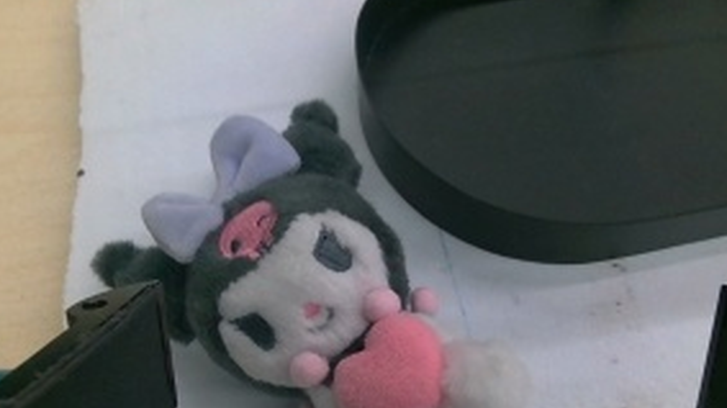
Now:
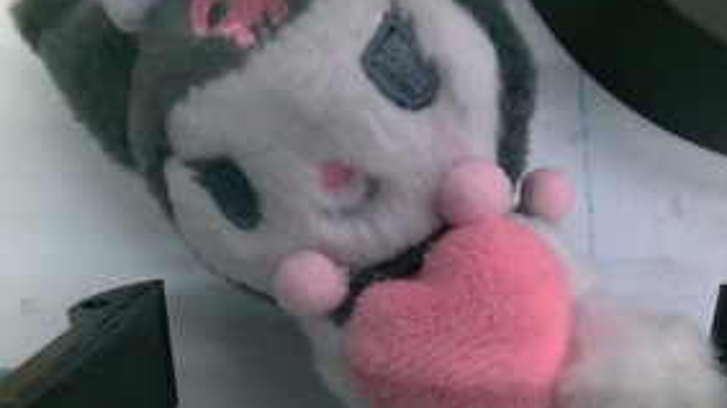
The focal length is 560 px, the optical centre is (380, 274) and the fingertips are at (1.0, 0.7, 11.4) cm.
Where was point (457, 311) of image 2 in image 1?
[384, 357]
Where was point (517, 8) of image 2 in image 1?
[397, 210]
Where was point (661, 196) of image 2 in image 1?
[505, 295]
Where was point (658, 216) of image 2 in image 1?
[506, 307]
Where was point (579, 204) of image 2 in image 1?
[454, 308]
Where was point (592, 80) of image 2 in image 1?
[449, 236]
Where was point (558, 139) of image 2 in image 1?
[433, 273]
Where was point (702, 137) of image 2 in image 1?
[522, 254]
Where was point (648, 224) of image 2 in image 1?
[501, 313]
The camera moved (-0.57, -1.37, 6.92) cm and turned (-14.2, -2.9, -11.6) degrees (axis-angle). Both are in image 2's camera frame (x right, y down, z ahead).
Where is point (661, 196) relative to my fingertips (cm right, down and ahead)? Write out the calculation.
In image 1: (505, 295)
Lens distortion: small
Without the rotation = (505, 295) rotated by (14.2, 2.9, 11.6) degrees = (545, 184)
Disparity in x = 545 − 661 = -116 px
Pixels from centre = 545 − 380 = 165 px
Depth = (focal length × move right − pixels from centre × move ahead) / disparity = (560 × (-0.57) − 165 × 6.92) / (-116) = (-319.2 − 1141.8) / (-116) = -1461 / (-116) = 12.6 cm
Right of the camera = (x − centre x) × depth / focal length = (661 − 380) × 12.6 / 560 = 6.3 cm
Down from the camera = (y − centre y) × depth / focal length = (196 − 274) × 12.6 / 560 = -1.8 cm
Offset = (right, down, depth) − fingertips = (6.3, -1.8, 12.6) − (1.0, 0.7, 11.4) = (5.3, -2.5, 1.2) cm
Between the fingers? no
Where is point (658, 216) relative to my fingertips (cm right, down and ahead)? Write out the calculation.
In image 1: (506, 307)
Lens distortion: small
Without the rotation = (506, 307) rotated by (14.2, 2.9, 11.6) degrees = (542, 196)
Disparity in x = 542 − 658 = -116 px
Pixels from centre = 542 − 380 = 162 px
Depth = (focal length × move right − pixels from centre × move ahead) / disparity = (560 × (-0.57) − 162 × 6.92) / (-116) = (-319.2 − 1121.04) / (-116) = -1440.24 / (-116) = 12.4 cm
Right of the camera = (x − centre x) × depth / focal length = (658 − 380) × 12.4 / 560 = 6.2 cm
Down from the camera = (y − centre y) × depth / focal length = (216 − 274) × 12.4 / 560 = -1.3 cm
Offset = (right, down, depth) − fingertips = (6.2, -1.3, 12.4) − (1.0, 0.7, 11.4) = (5.2, -2.0, 1.0) cm
Between the fingers? no
